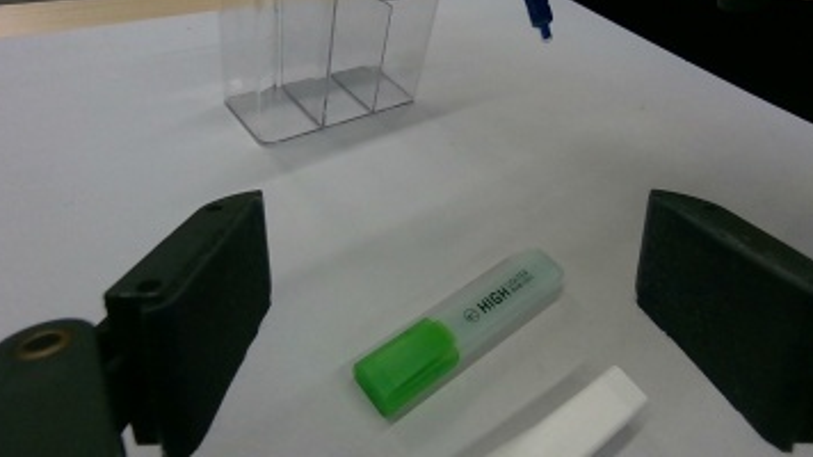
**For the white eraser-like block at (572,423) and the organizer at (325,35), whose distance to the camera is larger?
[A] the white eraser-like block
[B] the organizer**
[B] the organizer

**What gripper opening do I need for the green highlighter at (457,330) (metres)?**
0.030 m

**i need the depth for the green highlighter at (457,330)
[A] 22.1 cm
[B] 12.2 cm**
[A] 22.1 cm

